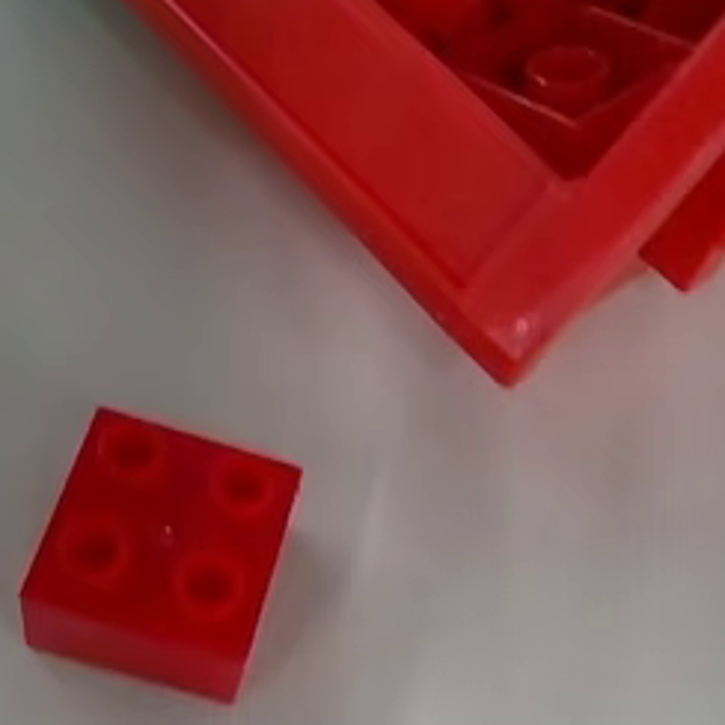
<question>Estimate the camera's range to the red block at (161, 554). Use a full sentence.</question>
<answer>The camera sees the red block at (161, 554) at a depth of 0.168 m.</answer>
<question>Tell me if the red block at (161, 554) would slide into a 0.01 m opening without touching the sides.</question>
<answer>nope</answer>
